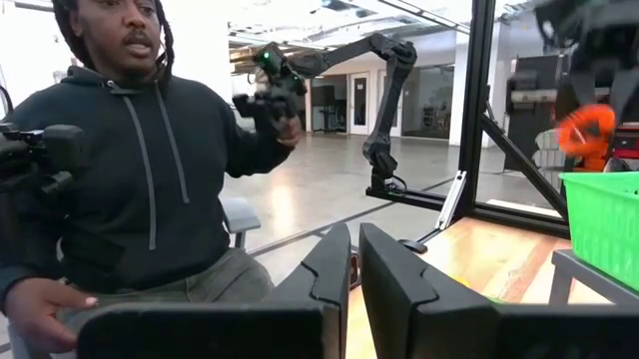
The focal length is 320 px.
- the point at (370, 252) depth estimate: 8.4 cm
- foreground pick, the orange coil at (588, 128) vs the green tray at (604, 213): the green tray
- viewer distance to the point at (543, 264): 52.7 cm
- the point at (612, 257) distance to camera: 19.8 cm
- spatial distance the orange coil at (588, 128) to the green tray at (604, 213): 20.5 cm
